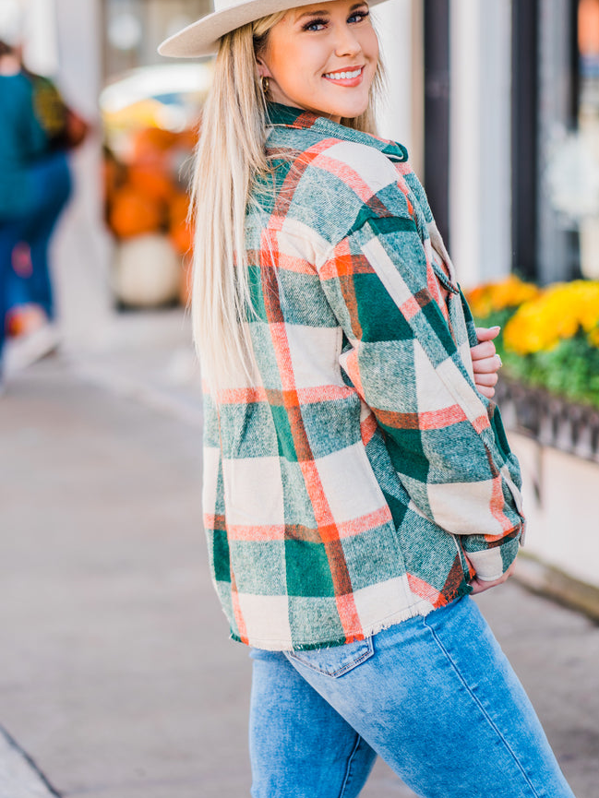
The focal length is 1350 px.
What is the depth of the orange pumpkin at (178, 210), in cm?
981.2
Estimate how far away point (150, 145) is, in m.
10.000
